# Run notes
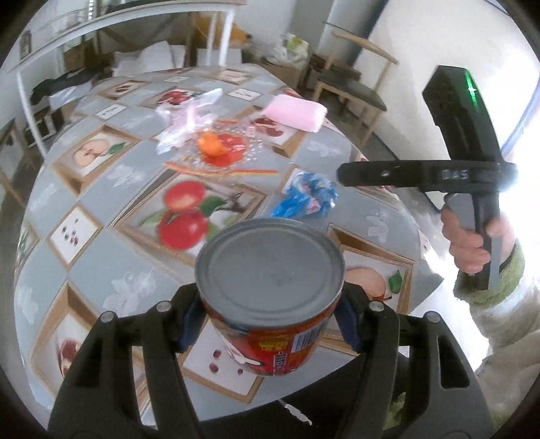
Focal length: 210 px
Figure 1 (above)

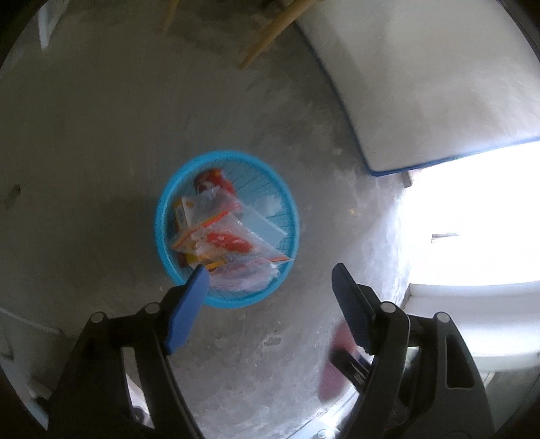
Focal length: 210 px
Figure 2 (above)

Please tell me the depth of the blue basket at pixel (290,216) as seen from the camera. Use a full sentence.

From where the picture was taken, the blue basket at pixel (290,216) is about 38 centimetres away.

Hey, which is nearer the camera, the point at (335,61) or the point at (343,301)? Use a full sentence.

In the comparison between the point at (335,61) and the point at (343,301), the closer to the camera is the point at (343,301).

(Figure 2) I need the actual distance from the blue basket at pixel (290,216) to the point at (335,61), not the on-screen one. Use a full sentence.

The vector from the blue basket at pixel (290,216) to the point at (335,61) has a length of 96 centimetres.

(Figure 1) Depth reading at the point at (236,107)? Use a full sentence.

Looking through the camera, the point at (236,107) is about 35 centimetres away.

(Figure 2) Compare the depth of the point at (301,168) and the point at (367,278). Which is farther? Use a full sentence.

Comparing the point at (301,168) with the point at (367,278), the object at greater depth is the point at (367,278).

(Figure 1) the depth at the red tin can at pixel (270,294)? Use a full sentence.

The distance between the lens and the red tin can at pixel (270,294) is 8 centimetres.

